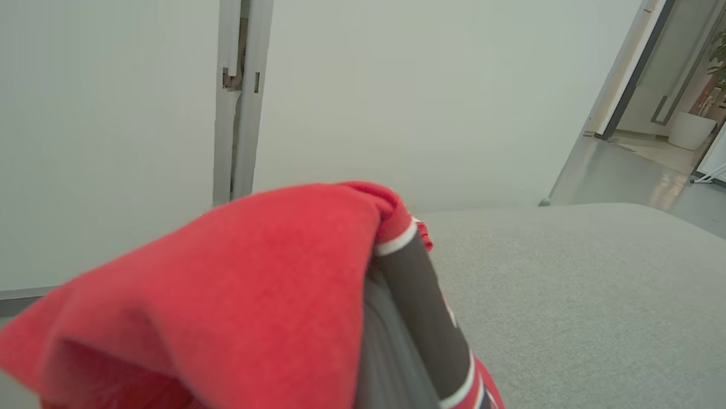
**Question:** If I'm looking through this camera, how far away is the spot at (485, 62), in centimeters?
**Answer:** 84.3 cm

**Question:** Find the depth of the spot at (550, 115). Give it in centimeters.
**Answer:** 103.5 cm

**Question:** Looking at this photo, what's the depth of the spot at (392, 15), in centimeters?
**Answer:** 68.8 cm

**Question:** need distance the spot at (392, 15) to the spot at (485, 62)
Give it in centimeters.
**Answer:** 26.9 cm

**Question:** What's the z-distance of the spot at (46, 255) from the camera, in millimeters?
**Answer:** 587 mm

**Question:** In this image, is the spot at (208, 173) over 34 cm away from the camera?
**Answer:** Yes

